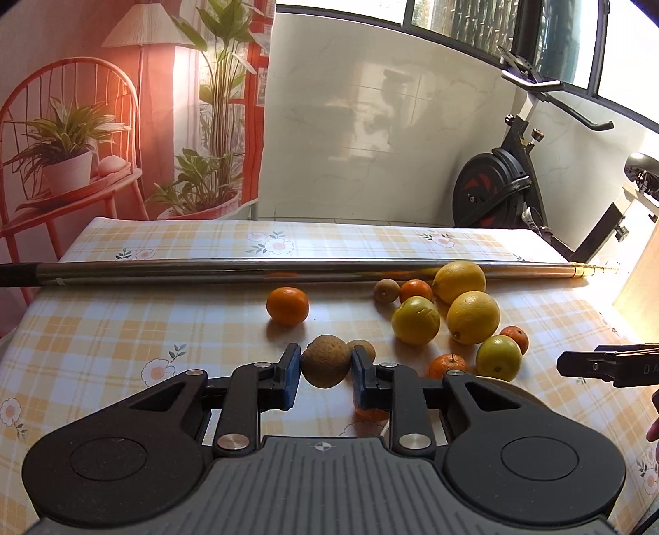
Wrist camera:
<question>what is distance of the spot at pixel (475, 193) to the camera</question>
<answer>roughly 127.3 centimeters</answer>
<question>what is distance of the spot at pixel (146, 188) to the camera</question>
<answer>roughly 75.4 centimeters</answer>
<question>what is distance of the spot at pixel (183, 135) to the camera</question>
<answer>roughly 77.3 centimeters</answer>
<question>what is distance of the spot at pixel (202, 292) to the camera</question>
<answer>roughly 31.2 centimeters</answer>
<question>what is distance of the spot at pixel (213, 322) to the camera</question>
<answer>roughly 28.3 centimeters</answer>
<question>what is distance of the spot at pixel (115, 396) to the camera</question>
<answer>roughly 19.8 centimeters</answer>
